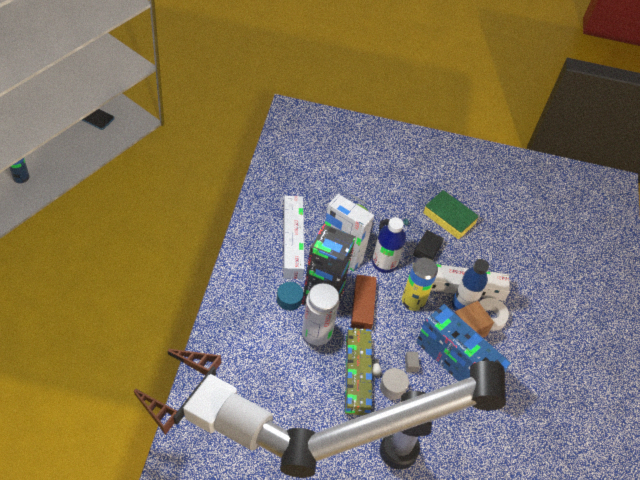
viewer distance to the cylinder @ x=289, y=296: 169 cm
viewer distance to the surface at x=2, y=457: 212 cm
viewer distance to the bottle @ x=389, y=246: 171 cm
viewer distance to the box @ x=329, y=260: 155 cm
viewer distance to the jar @ x=320, y=314: 156 cm
viewer distance to the surface at x=352, y=324: 168 cm
depth of the surface at x=497, y=311: 174 cm
